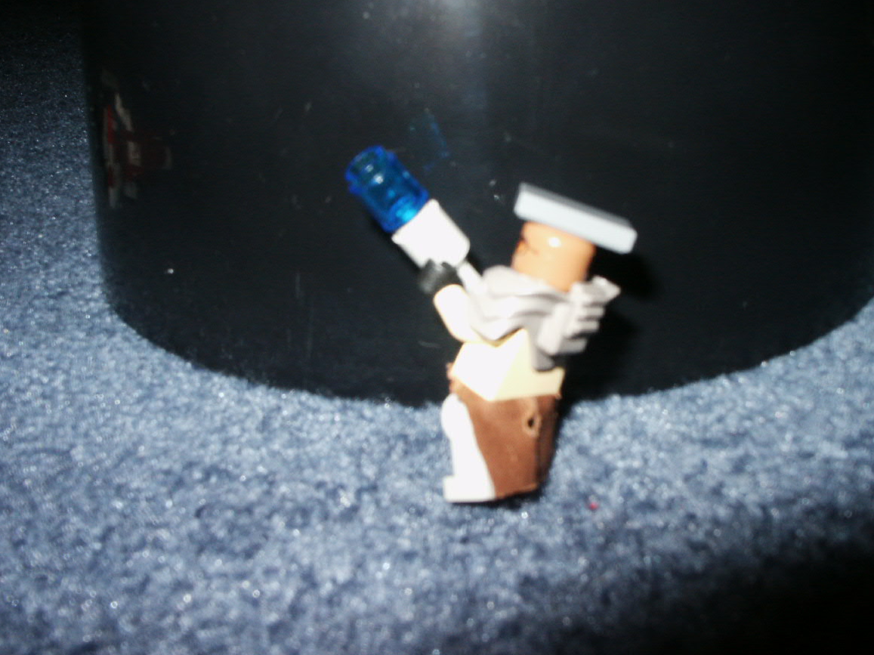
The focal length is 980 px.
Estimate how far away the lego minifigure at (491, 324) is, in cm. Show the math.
Edge pixels: (521, 185), (521, 493)
Actual size ≈ 4.3 cm
Size in the image = 493 − 185 = 308 px
Depth = focal length × actual size / size in the image = 980 × 4.3 / 308 = 13.7 cm
